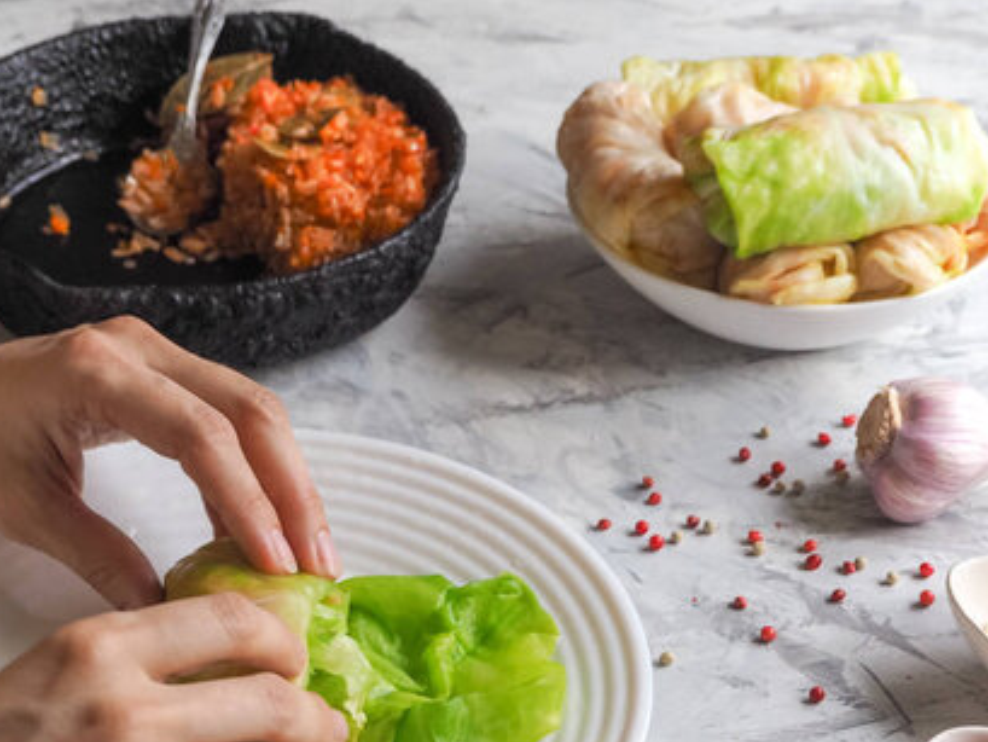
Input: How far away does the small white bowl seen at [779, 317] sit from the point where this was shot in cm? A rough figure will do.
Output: approx. 94 centimeters
